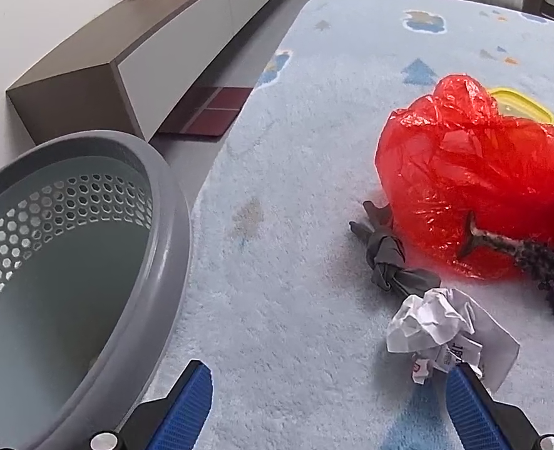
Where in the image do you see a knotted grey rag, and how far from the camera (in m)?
(386,255), 0.167 m

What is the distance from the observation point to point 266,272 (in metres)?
0.191

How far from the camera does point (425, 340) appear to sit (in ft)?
0.427

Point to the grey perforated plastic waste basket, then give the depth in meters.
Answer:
(17,286), 0.314 meters

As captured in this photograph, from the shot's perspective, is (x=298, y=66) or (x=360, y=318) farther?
(x=298, y=66)

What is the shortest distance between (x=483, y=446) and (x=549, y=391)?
92 millimetres

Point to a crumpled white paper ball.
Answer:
(442,330)

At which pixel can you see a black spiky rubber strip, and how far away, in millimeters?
(543, 261), 152 millimeters

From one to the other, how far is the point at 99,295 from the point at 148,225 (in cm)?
13.0

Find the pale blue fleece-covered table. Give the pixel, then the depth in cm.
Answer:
(317,199), 22.0 cm

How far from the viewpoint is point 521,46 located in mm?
356

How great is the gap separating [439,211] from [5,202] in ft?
1.131

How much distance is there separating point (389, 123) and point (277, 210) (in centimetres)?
8.2

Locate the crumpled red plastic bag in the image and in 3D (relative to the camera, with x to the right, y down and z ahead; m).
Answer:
(486, 174), at (0.103, -0.028, 0.171)

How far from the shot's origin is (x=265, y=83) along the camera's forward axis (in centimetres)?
31.7

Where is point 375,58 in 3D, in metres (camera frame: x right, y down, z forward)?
(0.088, -0.161, 0.333)

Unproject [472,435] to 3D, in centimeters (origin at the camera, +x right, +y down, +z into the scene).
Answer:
(5.1, 5.5, 8.0)

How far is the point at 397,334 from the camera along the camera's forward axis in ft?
0.465

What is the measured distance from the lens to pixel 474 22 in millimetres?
405

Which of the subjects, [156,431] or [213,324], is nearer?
[156,431]

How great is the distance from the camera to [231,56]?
4.473ft

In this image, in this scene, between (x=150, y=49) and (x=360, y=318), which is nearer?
(x=360, y=318)

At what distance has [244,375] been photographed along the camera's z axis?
157mm
